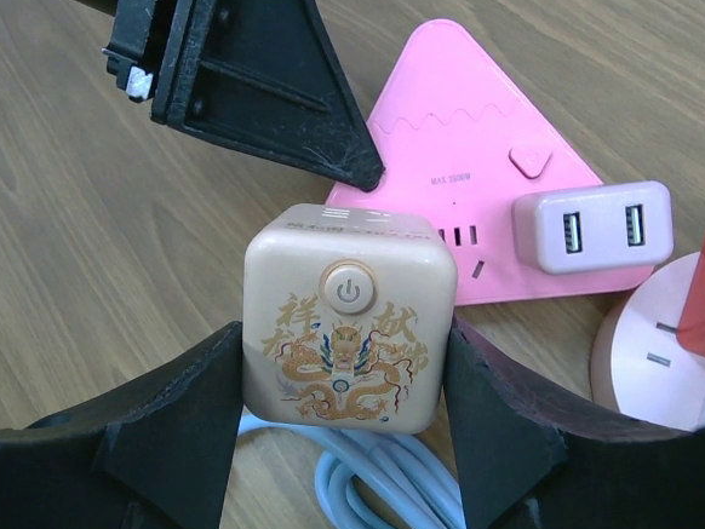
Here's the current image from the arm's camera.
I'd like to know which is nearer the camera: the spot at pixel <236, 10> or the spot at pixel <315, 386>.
the spot at pixel <315, 386>
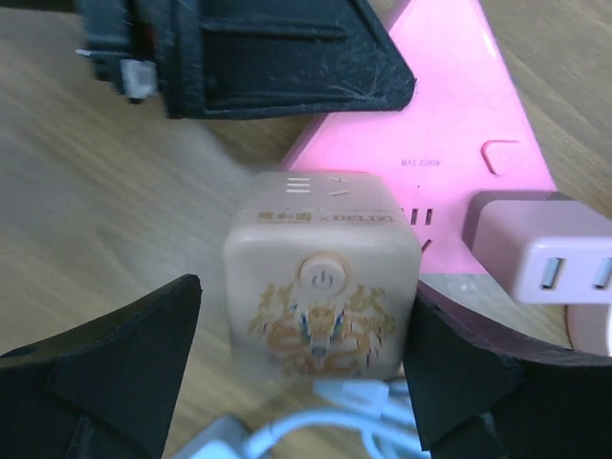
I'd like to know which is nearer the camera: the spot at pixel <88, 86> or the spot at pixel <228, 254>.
the spot at pixel <228, 254>
